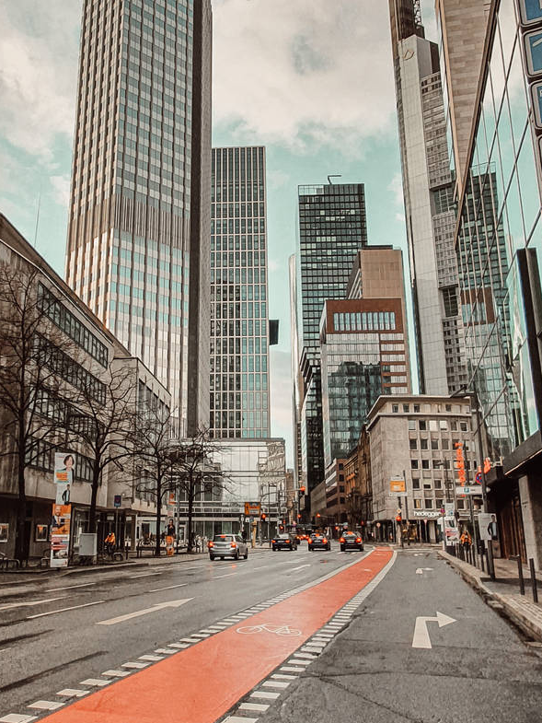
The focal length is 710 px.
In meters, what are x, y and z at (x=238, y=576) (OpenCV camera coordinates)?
(-1.50, 8.64, 29.59)

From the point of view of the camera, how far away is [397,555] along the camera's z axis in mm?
60011

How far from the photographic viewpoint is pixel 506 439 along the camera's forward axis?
31.1 metres

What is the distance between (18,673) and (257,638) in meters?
4.57

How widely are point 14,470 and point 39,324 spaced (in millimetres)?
8523

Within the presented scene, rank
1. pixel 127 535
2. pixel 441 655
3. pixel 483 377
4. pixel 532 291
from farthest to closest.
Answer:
pixel 127 535, pixel 483 377, pixel 532 291, pixel 441 655

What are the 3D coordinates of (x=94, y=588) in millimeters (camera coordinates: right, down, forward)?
(-5850, 7229, 22978)

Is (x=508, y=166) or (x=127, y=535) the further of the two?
(x=127, y=535)

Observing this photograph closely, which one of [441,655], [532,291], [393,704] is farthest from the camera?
[532,291]

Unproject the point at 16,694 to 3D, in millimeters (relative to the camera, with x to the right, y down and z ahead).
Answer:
(-2708, 3452, 7421)

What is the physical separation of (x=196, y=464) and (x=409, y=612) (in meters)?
51.6

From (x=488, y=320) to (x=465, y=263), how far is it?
14.5 feet

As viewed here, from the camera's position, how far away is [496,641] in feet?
42.1

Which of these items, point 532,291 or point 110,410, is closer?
point 532,291

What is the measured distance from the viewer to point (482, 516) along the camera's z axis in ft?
106

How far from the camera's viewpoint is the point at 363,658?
34.8 ft

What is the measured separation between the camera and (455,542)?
6455 centimetres

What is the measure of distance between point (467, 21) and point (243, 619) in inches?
2908

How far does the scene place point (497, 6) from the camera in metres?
26.9

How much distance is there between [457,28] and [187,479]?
173 ft

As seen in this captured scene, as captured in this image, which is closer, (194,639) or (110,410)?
(194,639)

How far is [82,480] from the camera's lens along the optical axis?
55.8m

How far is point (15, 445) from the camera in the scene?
38977 millimetres
